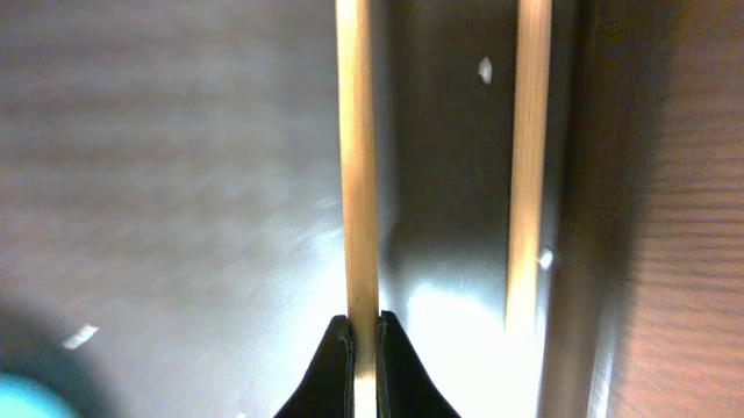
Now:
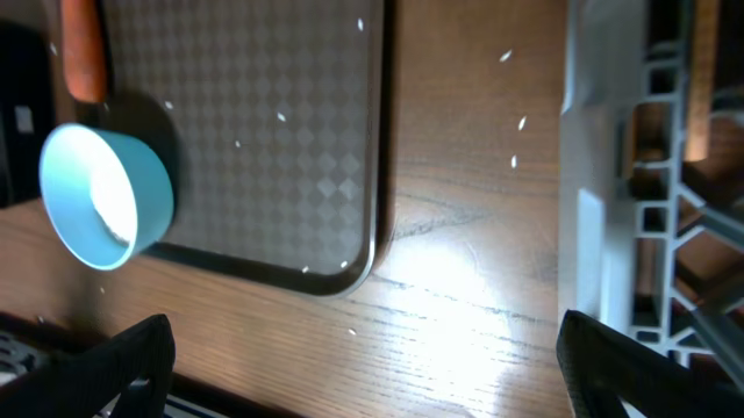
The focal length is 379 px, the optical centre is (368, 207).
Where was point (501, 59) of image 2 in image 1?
out of view
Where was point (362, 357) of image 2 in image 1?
out of view
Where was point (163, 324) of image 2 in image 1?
on the gripper
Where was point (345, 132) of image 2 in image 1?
out of view
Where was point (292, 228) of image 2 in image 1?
out of view
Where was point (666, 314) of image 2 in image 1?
out of view
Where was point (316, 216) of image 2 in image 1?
out of view
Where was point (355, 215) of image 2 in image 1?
out of view
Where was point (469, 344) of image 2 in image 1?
out of view
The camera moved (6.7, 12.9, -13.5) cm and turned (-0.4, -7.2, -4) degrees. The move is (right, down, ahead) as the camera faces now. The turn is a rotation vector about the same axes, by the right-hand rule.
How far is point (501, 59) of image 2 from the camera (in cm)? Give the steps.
In image 1: out of view, so can't triangulate
Depth by eye ≈ 21.5 cm
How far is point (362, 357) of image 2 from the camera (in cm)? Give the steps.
In image 1: out of view, so can't triangulate
Depth by eye ≈ 29.4 cm
